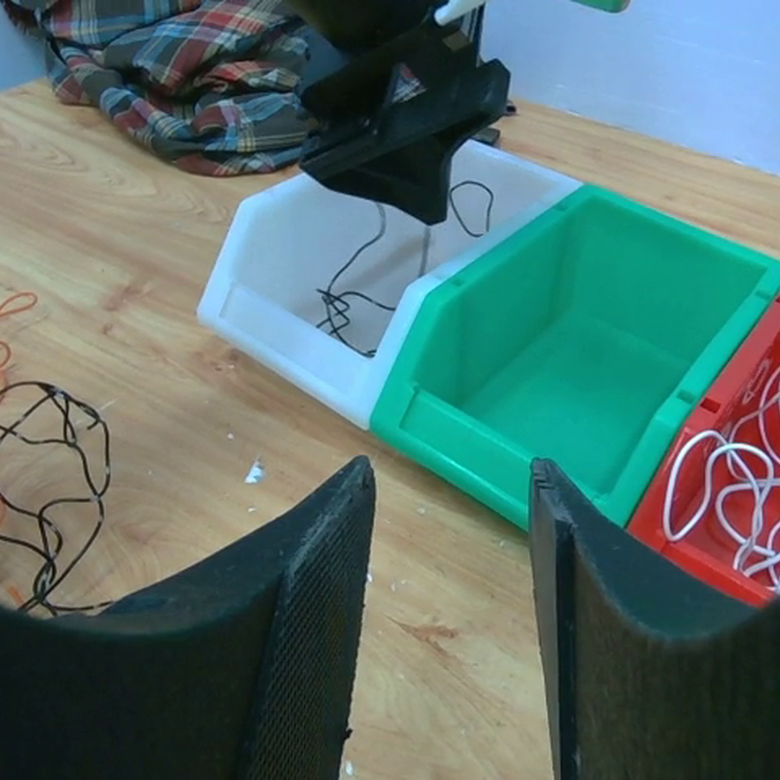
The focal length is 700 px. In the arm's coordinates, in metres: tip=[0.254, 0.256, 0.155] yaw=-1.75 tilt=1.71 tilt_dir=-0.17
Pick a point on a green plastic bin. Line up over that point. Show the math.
Green plastic bin: at (576, 337)
Where the gripper would land: (436, 747)
Error right in the image ~ 0.071 m
Error up in the image ~ 0.226 m
Image right, in the arm's axes = (cos(yaw), sin(yaw)) = (cos(-1.75), sin(-1.75)) = (-0.178, -0.984)
Image up, in the arm's axes = (-sin(yaw), cos(yaw)) = (0.984, -0.178)
Move = error right * image right + error up * image up = 0.071 * (-0.178, -0.984) + 0.226 * (0.984, -0.178) = (0.210, -0.110) m
Goal = tip + move = (0.254, 0.256) + (0.210, -0.110) = (0.464, 0.146) m
Length of the move = sqrt(0.210**2 + (-0.110)**2) = 0.237 m
Lined up before moving (within 0.02 m)? 0.237 >= 0.02, so no
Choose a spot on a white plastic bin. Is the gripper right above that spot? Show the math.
White plastic bin: at (303, 226)
Where the gripper would land: (436, 747)
Error right in the image ~ -0.086 m
Error up in the image ~ 0.244 m
Image right, in the arm's axes = (cos(yaw), sin(yaw)) = (cos(-1.75), sin(-1.75)) = (-0.178, -0.984)
Image up, in the arm's axes = (-sin(yaw), cos(yaw)) = (0.984, -0.178)
Move = error right * image right + error up * image up = -0.086 * (-0.178, -0.984) + 0.244 * (0.984, -0.178) = (0.255, 0.041) m
Goal = tip + move = (0.254, 0.256) + (0.255, 0.041) = (0.509, 0.297) m
Length of the move = sqrt(0.255**2 + 0.041**2) = 0.258 m
Lined up (within 0.02 m)? 0.258 >= 0.02, so no
